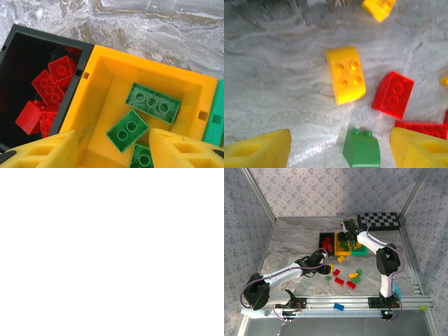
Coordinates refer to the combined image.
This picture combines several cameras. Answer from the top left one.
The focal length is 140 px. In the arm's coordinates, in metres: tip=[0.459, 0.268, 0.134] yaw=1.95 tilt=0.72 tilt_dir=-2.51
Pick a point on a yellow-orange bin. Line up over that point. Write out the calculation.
Yellow-orange bin: pixel (101, 70)
Where the gripper would land: (128, 127)
Error right in the picture ≈ -0.023 m
Error up in the picture ≈ 0.066 m
Picture right, in the arm's axes = (cos(yaw), sin(yaw)) = (cos(1.95), sin(1.95)) = (-0.370, 0.929)
Picture up, in the arm's axes = (-sin(yaw), cos(yaw)) = (-0.929, -0.370)
Move = error right * picture right + error up * picture up = -0.023 * (-0.370, 0.929) + 0.066 * (-0.929, -0.370) = (-0.053, -0.046) m
Goal = tip + move = (0.459, 0.268) + (-0.053, -0.046) = (0.406, 0.222) m
Distance to move = sqrt((-0.053)^2 + (-0.046)^2) = 0.070 m
Lined up already (within 0.02 m)? 0.070 >= 0.02, so no
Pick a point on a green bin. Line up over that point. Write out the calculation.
Green bin: pixel (213, 119)
Where the gripper would land: (128, 127)
Error right in the picture ≈ 0.076 m
Error up in the picture ≈ 0.010 m
Picture right, in the arm's axes = (cos(yaw), sin(yaw)) = (cos(1.95), sin(1.95)) = (-0.370, 0.929)
Picture up, in the arm's axes = (-sin(yaw), cos(yaw)) = (-0.929, -0.370)
Move = error right * picture right + error up * picture up = 0.076 * (-0.370, 0.929) + 0.010 * (-0.929, -0.370) = (-0.037, 0.067) m
Goal = tip + move = (0.459, 0.268) + (-0.037, 0.067) = (0.422, 0.335) m
Distance to move = sqrt((-0.037)^2 + 0.067^2) = 0.077 m
Lined up already (within 0.02 m)? 0.077 >= 0.02, so no
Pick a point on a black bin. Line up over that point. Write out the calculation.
Black bin: pixel (52, 36)
Where the gripper would land: (128, 127)
Error right in the picture ≈ -0.077 m
Error up in the picture ≈ 0.106 m
Picture right, in the arm's axes = (cos(yaw), sin(yaw)) = (cos(1.95), sin(1.95)) = (-0.370, 0.929)
Picture up, in the arm's axes = (-sin(yaw), cos(yaw)) = (-0.929, -0.370)
Move = error right * picture right + error up * picture up = -0.077 * (-0.370, 0.929) + 0.106 * (-0.929, -0.370) = (-0.070, -0.111) m
Goal = tip + move = (0.459, 0.268) + (-0.070, -0.111) = (0.389, 0.157) m
Distance to move = sqrt((-0.070)^2 + (-0.111)^2) = 0.131 m
Lined up already (within 0.02 m)? 0.131 >= 0.02, so no
